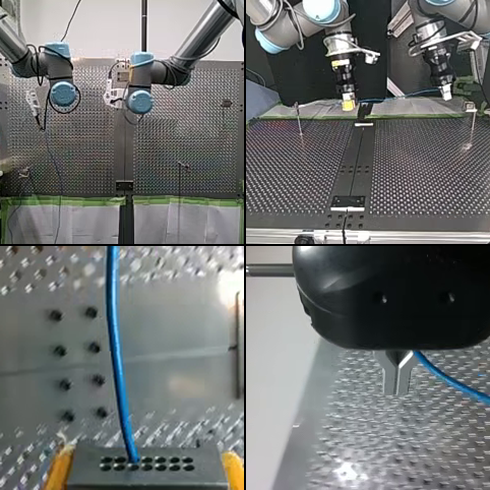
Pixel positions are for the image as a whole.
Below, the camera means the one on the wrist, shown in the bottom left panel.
Not the pixel distance, the real one: how far is the spot at pixel [215, 395] from the spot at pixel [9, 479]?
Answer: ~20.8 centimeters.
How far away does the spot at pixel [184, 310] sit from the point where this was shot?
Answer: ~39.1 centimeters.
Is the spot at pixel [69, 388] nearer than 30 centimeters to the camera or not? Return a boolean.
Answer: False
camera to the spot at pixel [214, 383] distance pls
Answer: ~40.7 centimeters.
If I'm looking through this camera, how far away is the spot at pixel [19, 432]?
Answer: ~40.4 centimeters.
Distance of the spot at pixel [215, 395] from the lens?
Answer: ~41.0 centimeters.
Is the spot at pixel [9, 479] less than 50 centimeters away from where the picture was taken? Return a boolean.
Answer: True
Is the spot at pixel [230, 430] out past 70 centimeters from the camera? Return a boolean.
Answer: False
